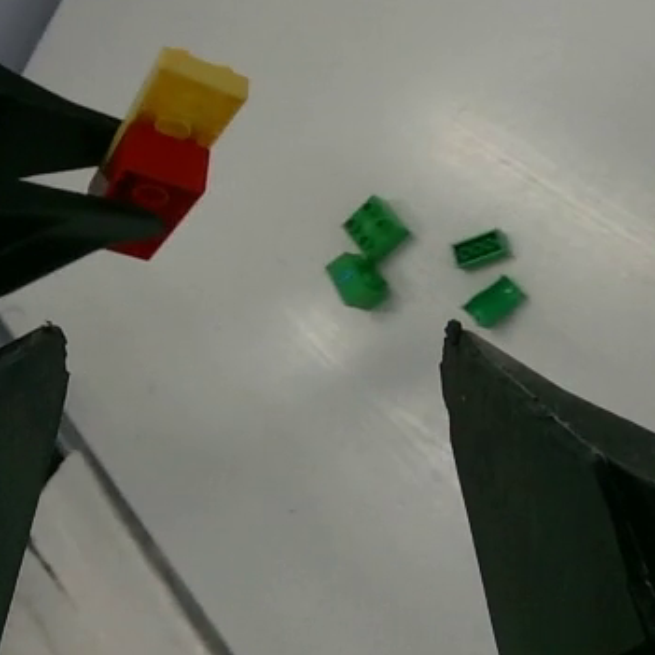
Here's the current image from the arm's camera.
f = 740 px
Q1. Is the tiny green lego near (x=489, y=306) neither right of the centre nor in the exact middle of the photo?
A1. no

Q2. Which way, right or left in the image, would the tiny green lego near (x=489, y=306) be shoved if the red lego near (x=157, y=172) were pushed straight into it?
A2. right

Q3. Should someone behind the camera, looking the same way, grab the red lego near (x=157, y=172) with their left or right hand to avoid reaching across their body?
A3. left

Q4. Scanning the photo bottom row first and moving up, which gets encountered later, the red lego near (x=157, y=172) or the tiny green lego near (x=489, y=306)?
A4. the red lego

